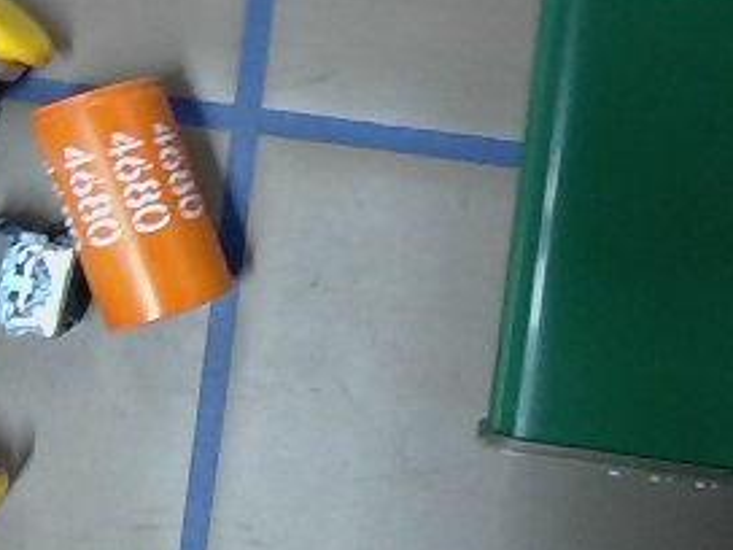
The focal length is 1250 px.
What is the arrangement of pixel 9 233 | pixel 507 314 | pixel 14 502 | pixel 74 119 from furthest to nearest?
pixel 14 502, pixel 9 233, pixel 74 119, pixel 507 314

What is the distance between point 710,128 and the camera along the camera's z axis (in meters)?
0.377

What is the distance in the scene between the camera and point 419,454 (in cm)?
47.7

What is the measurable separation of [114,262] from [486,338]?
137mm

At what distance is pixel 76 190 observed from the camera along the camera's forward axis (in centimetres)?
43.0

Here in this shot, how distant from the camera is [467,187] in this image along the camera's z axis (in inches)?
18.03

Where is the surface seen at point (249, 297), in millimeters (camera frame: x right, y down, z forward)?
(-43, 8, 475)

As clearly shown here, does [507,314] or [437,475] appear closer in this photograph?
[507,314]

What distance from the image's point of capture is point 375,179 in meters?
0.462

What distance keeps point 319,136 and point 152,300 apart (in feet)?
0.282

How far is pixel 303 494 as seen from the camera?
0.484 meters

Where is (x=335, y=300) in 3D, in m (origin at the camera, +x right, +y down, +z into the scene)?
(-0.011, 0.009, 0.471)

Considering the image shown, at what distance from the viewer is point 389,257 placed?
0.466 metres

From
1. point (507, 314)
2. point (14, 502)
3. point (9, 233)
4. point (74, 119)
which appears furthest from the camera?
point (14, 502)

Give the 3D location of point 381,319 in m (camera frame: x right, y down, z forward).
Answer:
(0.006, 0.016, 0.470)

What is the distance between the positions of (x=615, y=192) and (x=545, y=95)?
37mm

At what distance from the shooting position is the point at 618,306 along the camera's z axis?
15.28 inches

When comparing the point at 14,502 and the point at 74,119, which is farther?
the point at 14,502

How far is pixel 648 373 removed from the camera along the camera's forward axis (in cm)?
39.0

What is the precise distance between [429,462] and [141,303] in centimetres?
12.5

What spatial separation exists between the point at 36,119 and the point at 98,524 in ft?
0.525

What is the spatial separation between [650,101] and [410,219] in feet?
0.380
